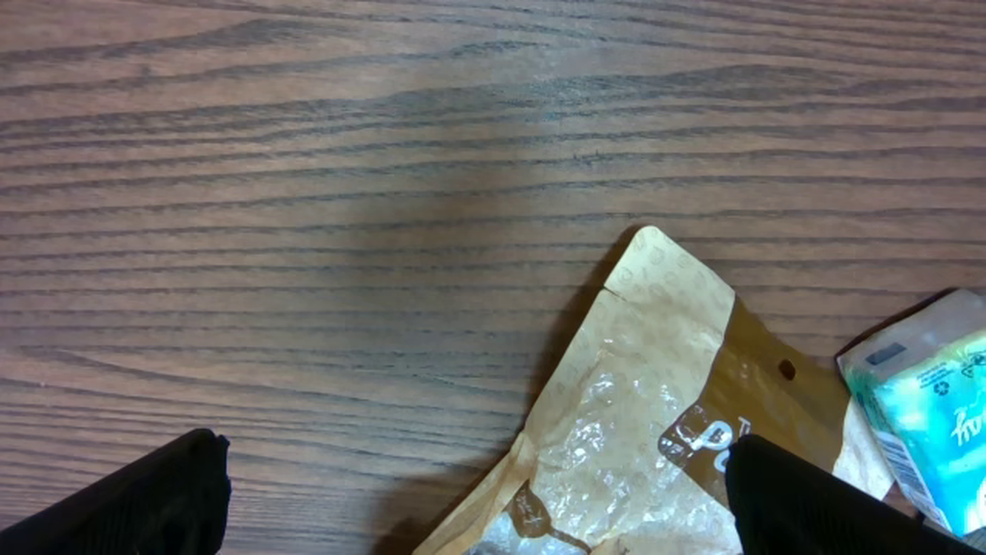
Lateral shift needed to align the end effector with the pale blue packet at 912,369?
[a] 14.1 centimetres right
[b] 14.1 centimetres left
a

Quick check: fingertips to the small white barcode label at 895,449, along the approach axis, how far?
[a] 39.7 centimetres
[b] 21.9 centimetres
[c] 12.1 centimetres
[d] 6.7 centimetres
d

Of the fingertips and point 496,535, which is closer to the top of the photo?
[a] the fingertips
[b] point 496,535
a

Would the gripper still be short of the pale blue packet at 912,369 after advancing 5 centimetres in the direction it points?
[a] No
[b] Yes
b

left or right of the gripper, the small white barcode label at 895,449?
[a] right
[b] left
a

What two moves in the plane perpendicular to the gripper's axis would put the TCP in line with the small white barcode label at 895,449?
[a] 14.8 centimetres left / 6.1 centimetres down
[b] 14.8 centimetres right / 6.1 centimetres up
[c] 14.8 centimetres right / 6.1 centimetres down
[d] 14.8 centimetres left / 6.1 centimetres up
c

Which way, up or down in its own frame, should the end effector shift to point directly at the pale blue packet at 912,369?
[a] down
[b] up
a

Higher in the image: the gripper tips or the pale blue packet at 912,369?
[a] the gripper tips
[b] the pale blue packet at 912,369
b

